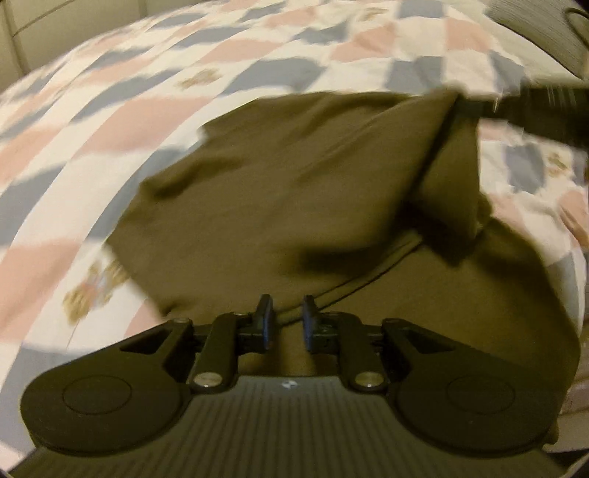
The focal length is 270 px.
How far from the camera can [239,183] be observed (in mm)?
253

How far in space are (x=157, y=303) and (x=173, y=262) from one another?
0.04 m

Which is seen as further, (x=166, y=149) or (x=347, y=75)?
(x=347, y=75)

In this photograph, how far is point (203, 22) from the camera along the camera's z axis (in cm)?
56.7

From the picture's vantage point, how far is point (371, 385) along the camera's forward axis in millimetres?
56

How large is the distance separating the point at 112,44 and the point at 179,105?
0.57 meters

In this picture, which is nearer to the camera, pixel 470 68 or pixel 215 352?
pixel 215 352

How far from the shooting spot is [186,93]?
14.01 inches

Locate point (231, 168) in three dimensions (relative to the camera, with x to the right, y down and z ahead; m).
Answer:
(-0.066, -0.068, 0.266)

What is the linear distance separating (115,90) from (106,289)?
0.40m

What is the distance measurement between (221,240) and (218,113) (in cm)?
20.7

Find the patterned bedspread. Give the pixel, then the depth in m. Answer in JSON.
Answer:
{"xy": [110, 110], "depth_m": 0.334}

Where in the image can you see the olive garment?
[294,191]

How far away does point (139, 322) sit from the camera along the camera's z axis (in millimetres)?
188

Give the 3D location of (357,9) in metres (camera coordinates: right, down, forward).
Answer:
(0.146, -0.542, 0.472)

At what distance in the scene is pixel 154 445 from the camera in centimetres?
3.5

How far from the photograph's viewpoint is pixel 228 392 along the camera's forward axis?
5.4cm

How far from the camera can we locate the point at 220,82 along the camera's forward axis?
37.5cm

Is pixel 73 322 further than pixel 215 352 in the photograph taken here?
Yes
